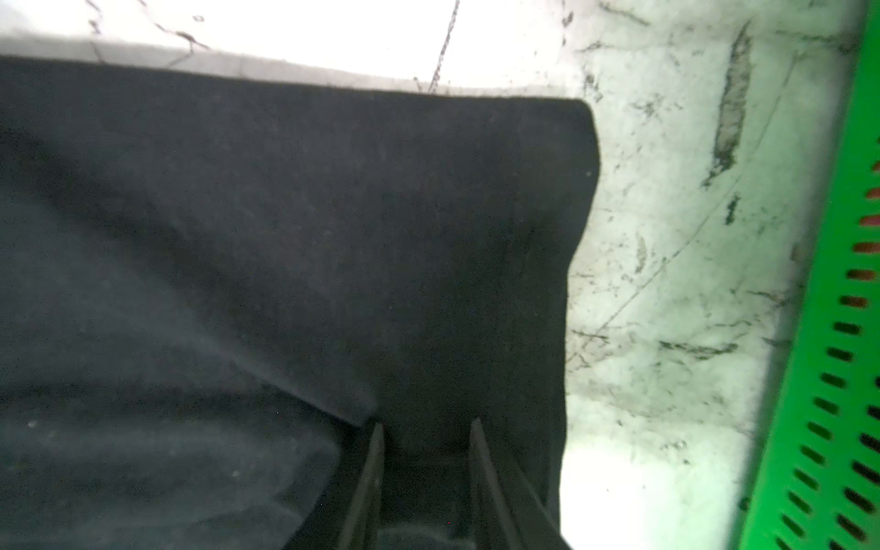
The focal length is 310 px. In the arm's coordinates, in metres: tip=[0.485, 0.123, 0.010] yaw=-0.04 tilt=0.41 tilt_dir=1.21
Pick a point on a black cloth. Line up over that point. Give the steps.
Black cloth: pixel (285, 262)
Going straight down, the gripper lands at: (431, 443)
Offset right in the image ~ -0.041 m
Offset up in the image ~ 0.052 m
Image right, in the arm's axes = (cos(yaw), sin(yaw)) = (cos(-0.04), sin(-0.04)) = (0.999, -0.040)
Image up, in the arm's axes = (-sin(yaw), cos(yaw)) = (0.040, 0.999)
Move = offset right * image right + offset up * image up = -0.041 * (0.999, -0.040) + 0.052 * (0.040, 0.999) = (-0.039, 0.054) m
Target = tip + move = (0.485, 0.123) + (-0.039, 0.054) = (0.446, 0.177) m
Length of the move = sqrt((-0.039)**2 + 0.054**2) = 0.067 m
Already lined up (within 0.02 m)? 0.067 >= 0.02, so no
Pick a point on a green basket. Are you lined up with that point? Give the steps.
Green basket: pixel (789, 516)
Going straight down, the gripper lands at: (431, 443)
Offset right in the image ~ 0.118 m
Offset up in the image ~ -0.026 m
Image right, in the arm's axes = (cos(yaw), sin(yaw)) = (cos(-0.04), sin(-0.04)) = (0.999, -0.040)
Image up, in the arm's axes = (-sin(yaw), cos(yaw)) = (0.040, 0.999)
Move = offset right * image right + offset up * image up = 0.118 * (0.999, -0.040) + (-0.026) * (0.040, 0.999) = (0.117, -0.031) m
Target = tip + move = (0.485, 0.123) + (0.117, -0.031) = (0.602, 0.092) m
Length of the move = sqrt(0.117**2 + (-0.031)**2) = 0.121 m
Lined up (within 0.02 m)? 0.121 >= 0.02, so no
